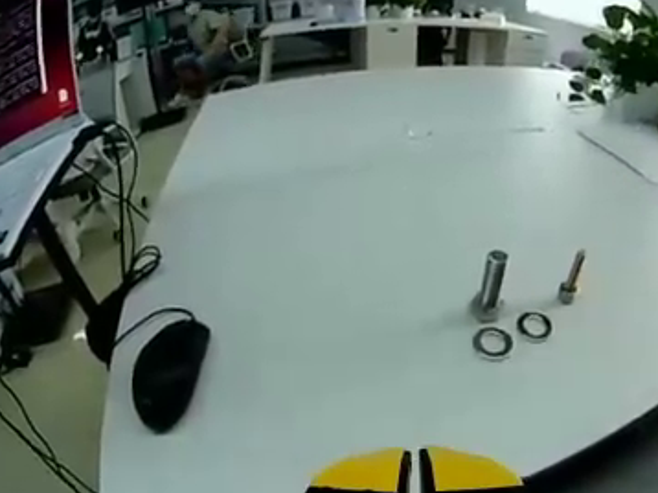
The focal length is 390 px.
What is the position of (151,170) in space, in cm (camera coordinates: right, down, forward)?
(-137.1, -58.6, 271.6)

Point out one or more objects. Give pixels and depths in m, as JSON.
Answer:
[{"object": "black mouse", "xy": [171, 370], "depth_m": 0.303}, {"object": "small brass bolt", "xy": [572, 273], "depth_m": 0.317}, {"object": "threaded stud", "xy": [493, 280], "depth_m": 0.311}, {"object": "potted plant", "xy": [655, 56], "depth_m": 0.632}, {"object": "white table", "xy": [348, 197], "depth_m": 0.530}]

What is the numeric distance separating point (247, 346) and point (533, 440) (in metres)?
0.261

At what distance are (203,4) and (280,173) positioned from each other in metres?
4.933

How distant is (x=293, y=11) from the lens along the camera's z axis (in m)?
4.363

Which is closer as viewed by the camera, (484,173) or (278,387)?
(278,387)

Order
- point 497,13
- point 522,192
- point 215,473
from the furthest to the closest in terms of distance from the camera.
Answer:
point 497,13
point 522,192
point 215,473

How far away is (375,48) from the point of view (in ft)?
8.879

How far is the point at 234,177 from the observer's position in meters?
0.625

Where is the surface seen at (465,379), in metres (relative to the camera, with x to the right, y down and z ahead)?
(0.109, 0.109, 0.289)

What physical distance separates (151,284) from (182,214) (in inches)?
5.88

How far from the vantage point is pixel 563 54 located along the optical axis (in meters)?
2.665

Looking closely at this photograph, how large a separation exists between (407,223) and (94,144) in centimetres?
205.4

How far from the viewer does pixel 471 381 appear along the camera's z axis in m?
0.287

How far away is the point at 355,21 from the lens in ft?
9.039

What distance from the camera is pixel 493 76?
41.68 inches

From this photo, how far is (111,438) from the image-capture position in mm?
284
